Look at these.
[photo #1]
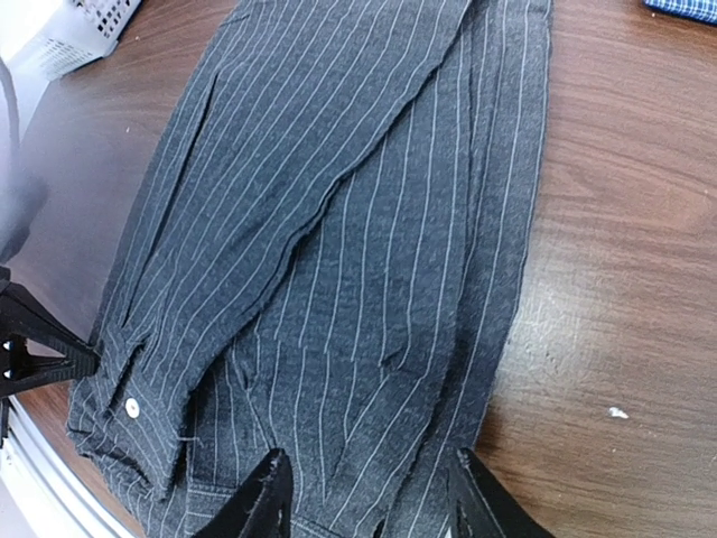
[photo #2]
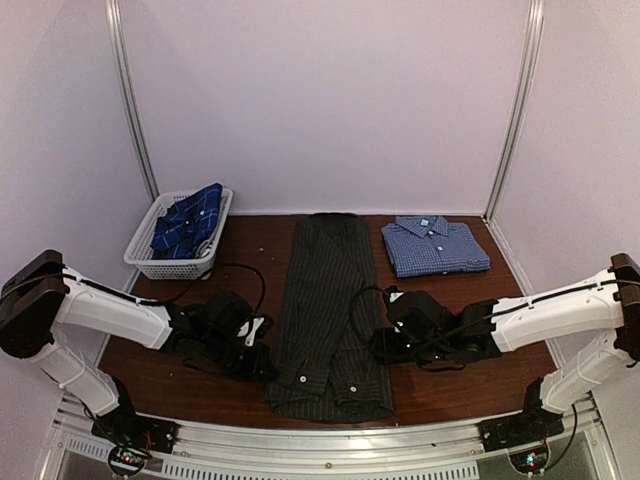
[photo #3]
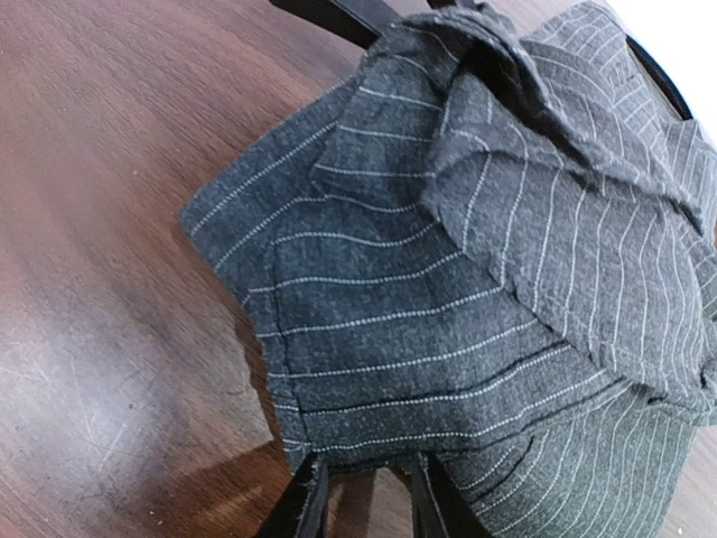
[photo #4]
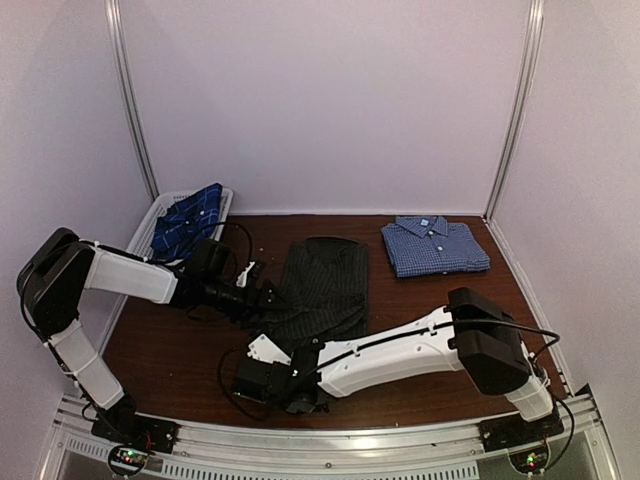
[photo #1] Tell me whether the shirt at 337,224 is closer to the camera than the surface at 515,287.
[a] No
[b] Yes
a
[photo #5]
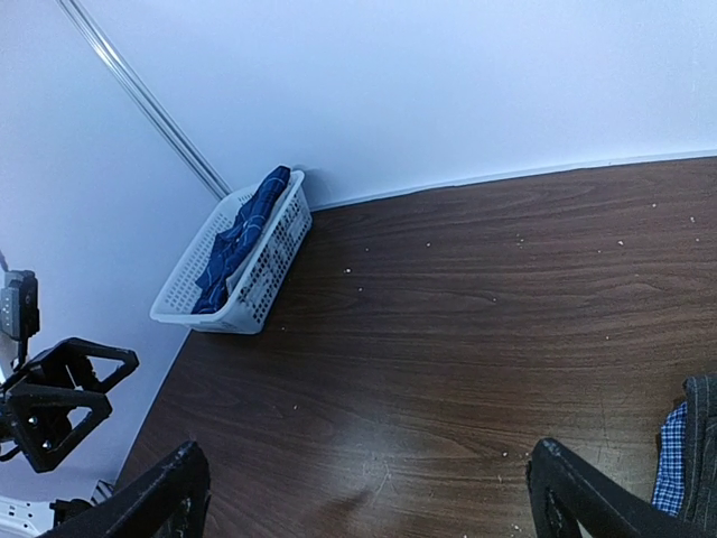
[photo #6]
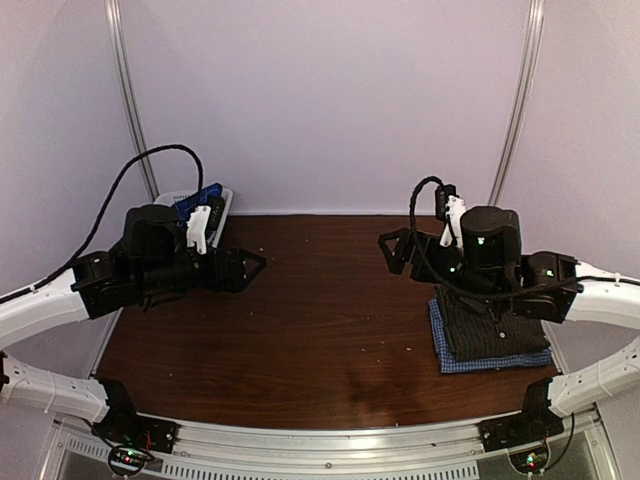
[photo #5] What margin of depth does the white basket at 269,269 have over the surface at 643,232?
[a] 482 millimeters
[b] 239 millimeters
b
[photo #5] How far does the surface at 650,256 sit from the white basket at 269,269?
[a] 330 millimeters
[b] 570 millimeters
b
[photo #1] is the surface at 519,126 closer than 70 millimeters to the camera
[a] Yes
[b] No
b
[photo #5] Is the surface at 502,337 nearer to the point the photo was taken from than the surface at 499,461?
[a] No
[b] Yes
a
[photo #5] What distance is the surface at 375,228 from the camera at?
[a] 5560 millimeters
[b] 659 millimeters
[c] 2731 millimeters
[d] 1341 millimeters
b
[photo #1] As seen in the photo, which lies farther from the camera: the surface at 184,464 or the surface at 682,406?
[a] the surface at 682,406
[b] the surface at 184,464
b
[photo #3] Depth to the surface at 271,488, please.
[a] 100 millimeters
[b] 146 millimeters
a
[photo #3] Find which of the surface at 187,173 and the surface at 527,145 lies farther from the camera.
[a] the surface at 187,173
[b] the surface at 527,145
a
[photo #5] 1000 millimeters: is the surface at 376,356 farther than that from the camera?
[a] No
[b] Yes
a
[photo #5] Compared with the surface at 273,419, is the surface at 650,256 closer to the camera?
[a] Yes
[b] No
a
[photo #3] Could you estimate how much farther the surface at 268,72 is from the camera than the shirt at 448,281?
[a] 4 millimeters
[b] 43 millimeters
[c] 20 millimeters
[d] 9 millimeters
b
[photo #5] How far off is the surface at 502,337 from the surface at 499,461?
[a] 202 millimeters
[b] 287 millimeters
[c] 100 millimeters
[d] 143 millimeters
d
